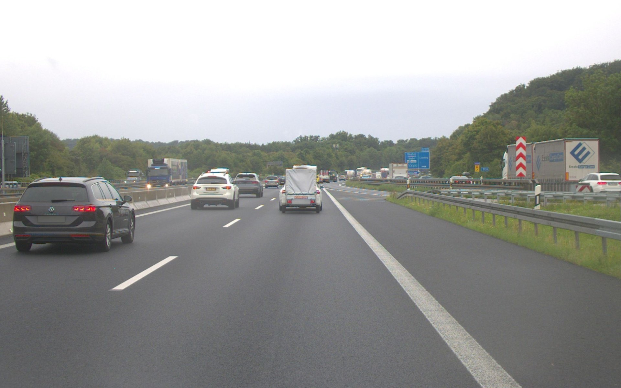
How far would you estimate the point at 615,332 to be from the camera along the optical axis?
10876 millimetres

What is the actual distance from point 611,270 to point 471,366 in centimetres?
974

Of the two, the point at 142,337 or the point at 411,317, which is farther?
the point at 411,317

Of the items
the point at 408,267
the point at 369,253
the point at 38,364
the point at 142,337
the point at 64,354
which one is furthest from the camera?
the point at 369,253

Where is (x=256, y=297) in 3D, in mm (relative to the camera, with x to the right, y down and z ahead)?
(-652, 1339, 13874)

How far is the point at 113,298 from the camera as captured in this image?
44.5ft

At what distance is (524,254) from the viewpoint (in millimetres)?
21660

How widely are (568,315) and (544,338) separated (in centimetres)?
190

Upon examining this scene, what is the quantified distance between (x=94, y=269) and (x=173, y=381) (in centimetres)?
988

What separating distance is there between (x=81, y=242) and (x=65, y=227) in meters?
0.41

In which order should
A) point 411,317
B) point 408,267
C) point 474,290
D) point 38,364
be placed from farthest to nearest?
point 408,267 → point 474,290 → point 411,317 → point 38,364

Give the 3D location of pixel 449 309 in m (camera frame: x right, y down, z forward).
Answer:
(1.62, 1.36, 12.72)

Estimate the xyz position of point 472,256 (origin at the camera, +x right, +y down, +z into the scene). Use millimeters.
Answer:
(3083, 1242, 20857)

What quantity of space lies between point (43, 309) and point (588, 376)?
6496 mm

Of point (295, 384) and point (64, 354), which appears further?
point (64, 354)

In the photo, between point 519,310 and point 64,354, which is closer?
point 64,354

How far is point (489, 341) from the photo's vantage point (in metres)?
10.3

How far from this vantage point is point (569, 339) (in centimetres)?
1042

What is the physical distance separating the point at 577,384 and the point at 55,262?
1251 cm

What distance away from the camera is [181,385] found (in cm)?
801

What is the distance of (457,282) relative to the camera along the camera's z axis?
1581 centimetres

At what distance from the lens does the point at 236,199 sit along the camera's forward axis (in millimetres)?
48073

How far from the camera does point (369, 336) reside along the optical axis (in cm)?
1055
